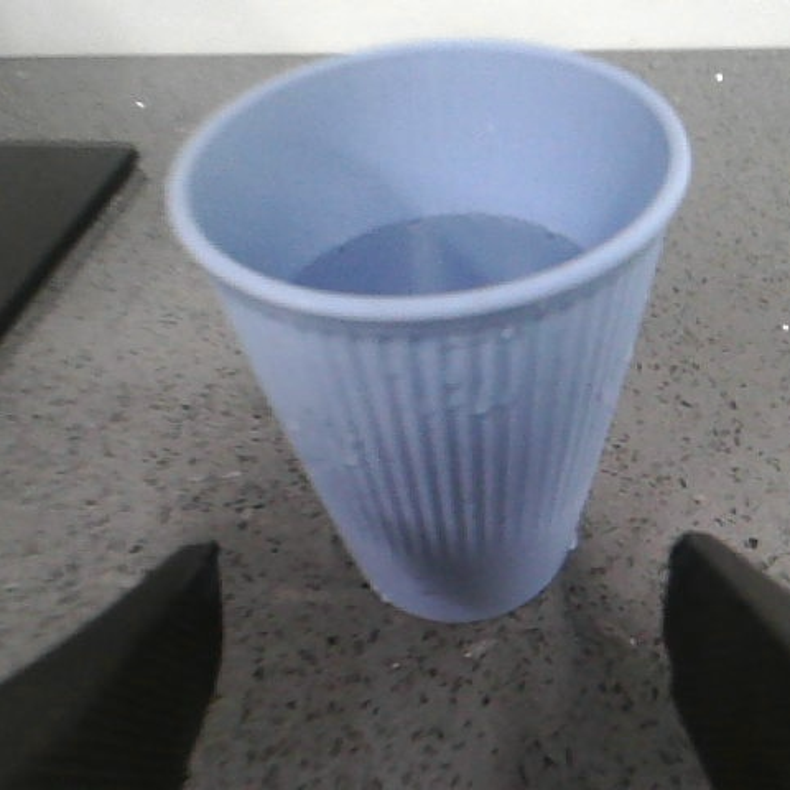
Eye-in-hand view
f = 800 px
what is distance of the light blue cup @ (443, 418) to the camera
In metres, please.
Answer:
0.119 m.
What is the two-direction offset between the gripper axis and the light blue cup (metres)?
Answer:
0.002 m left / 0.024 m up.
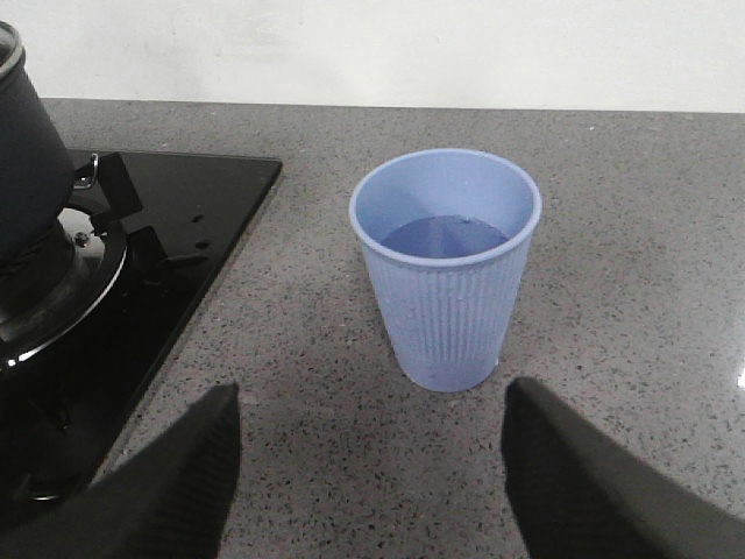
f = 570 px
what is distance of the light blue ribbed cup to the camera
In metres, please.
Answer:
0.237 m.
